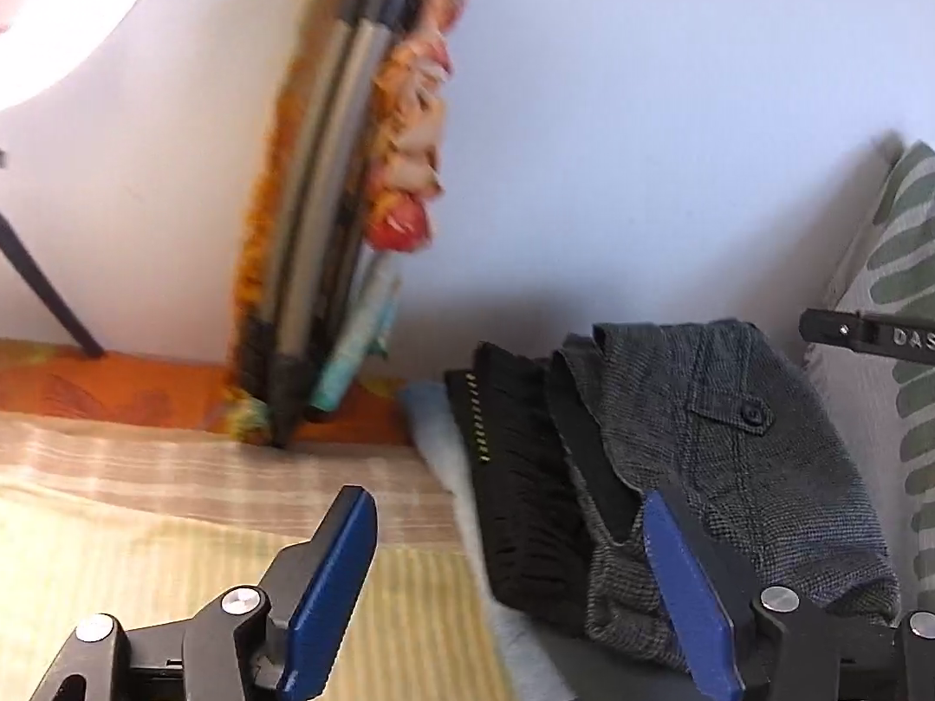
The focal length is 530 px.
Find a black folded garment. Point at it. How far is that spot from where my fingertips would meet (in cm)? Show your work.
Where the fingertips would meet: at (512, 492), depth ≈ 13.1 cm
Black folded garment: at (522, 475), depth ≈ 27.8 cm
Forward = object depth - fingertip depth = 27.8 - 13.1 = 14.7 cm
Right of the fingertips ≈ 0.5 cm
Down from the fingertips ≈ 3.0 cm
Total distance = √(forward² + right² + down²) = √(14.7² + 0.5² + 3.0²) = 15.0 cm
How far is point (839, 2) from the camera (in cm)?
30.4
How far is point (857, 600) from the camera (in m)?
0.227
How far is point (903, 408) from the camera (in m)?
0.421
